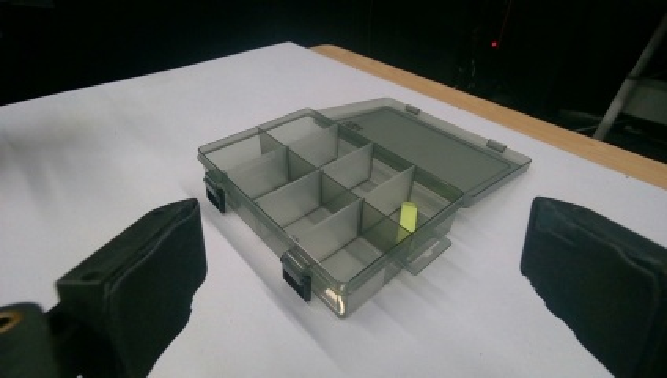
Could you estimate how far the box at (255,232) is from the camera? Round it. 28 cm
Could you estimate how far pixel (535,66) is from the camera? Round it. 160 cm
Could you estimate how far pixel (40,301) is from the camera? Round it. 23 cm
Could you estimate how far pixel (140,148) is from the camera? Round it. 38 cm
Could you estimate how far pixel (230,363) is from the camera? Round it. 20 cm
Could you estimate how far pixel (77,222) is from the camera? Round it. 29 cm
